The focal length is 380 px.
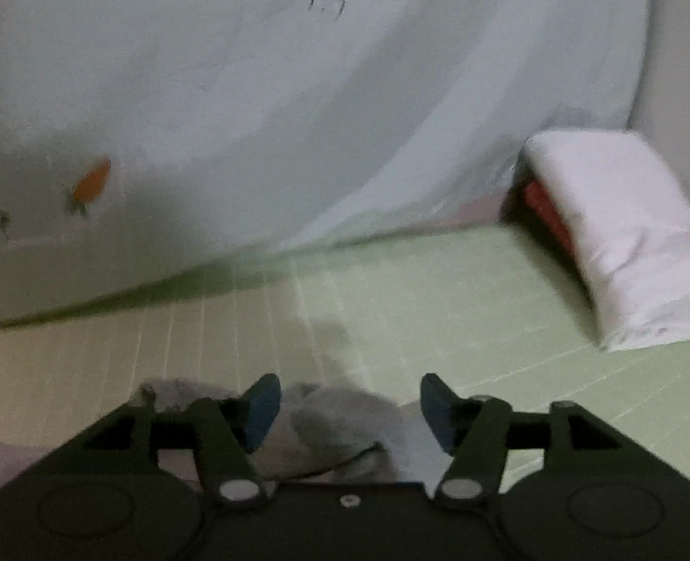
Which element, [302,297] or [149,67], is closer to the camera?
[149,67]

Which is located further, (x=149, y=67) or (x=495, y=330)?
(x=495, y=330)

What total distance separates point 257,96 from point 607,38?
47.2cm

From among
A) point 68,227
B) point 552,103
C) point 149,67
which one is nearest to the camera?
point 149,67

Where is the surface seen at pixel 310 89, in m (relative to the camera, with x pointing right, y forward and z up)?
(-0.034, 0.331, 0.185)

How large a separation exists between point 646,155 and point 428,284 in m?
0.399

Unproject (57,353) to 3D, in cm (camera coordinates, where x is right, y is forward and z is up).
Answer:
(-35.0, 35.2, -8.6)

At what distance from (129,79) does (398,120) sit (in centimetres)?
28.2

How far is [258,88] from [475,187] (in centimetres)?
32.1

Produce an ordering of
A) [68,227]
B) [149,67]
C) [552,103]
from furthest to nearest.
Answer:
[552,103] → [68,227] → [149,67]

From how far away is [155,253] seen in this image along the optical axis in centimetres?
41.4

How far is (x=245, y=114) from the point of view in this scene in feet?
1.080

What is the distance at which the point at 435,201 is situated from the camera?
0.489 m

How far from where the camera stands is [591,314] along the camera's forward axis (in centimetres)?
38.7

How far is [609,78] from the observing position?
39.2 centimetres

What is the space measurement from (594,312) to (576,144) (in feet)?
0.802

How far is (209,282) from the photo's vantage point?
18.18 inches

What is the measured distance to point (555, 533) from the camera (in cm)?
3.8

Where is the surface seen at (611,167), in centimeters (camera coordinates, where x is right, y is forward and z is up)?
(36.5, 40.6, 15.8)

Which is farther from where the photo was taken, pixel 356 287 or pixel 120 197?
pixel 356 287

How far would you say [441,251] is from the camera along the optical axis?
50.6 cm

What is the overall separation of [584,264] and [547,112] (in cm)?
22.5

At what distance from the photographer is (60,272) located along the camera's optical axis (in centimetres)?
37.9
